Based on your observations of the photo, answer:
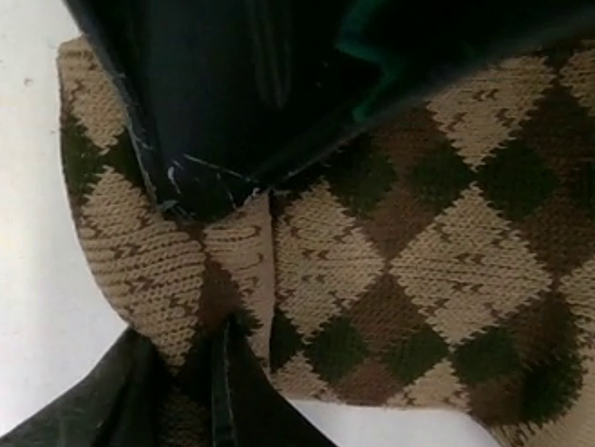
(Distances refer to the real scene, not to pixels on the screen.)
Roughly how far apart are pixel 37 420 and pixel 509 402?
0.334ft

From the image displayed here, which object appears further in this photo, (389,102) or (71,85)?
(71,85)

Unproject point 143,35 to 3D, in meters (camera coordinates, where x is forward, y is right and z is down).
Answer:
(0.088, -0.019, -0.024)

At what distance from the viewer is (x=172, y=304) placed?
4.90 inches

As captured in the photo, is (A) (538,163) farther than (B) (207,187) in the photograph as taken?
Yes

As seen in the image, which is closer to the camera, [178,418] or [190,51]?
[190,51]

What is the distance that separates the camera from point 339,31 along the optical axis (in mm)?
84

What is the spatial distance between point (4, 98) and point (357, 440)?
0.111 m

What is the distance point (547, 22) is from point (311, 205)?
0.073 m

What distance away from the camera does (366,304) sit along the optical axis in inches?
5.80

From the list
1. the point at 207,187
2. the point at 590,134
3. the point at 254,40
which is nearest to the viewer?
the point at 254,40

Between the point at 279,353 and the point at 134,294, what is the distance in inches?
1.64

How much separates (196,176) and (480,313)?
68 mm

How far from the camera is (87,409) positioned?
91 mm

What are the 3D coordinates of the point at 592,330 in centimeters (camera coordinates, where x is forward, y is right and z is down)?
(14.1, 5.5, 2.0)

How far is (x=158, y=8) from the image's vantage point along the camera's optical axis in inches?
3.35

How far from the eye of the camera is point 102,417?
89mm

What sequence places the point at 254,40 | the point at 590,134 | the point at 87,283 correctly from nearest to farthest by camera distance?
the point at 254,40, the point at 590,134, the point at 87,283

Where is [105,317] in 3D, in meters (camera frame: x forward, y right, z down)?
(0.161, -0.045, 0.022)

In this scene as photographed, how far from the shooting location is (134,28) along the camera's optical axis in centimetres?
8.7

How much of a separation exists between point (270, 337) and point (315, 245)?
2.3cm

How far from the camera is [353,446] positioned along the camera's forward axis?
170 mm

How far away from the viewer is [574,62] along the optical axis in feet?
0.431
